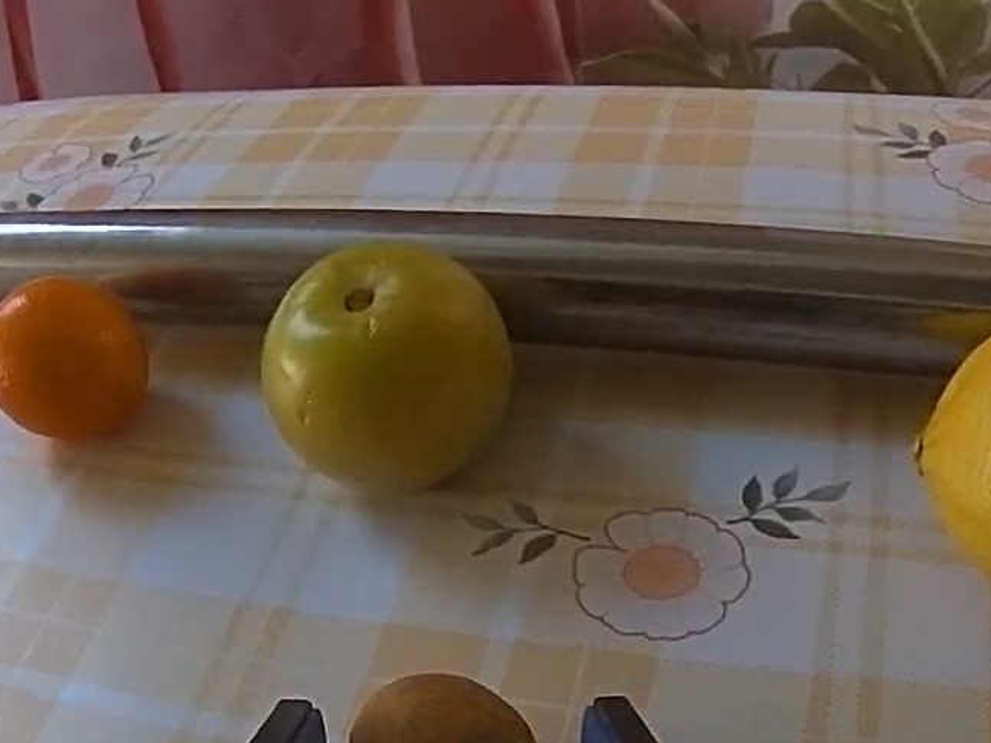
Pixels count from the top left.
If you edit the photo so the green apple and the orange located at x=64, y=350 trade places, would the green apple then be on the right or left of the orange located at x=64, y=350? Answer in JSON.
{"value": "left"}
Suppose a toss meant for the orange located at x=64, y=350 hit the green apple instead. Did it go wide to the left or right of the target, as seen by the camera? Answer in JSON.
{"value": "right"}
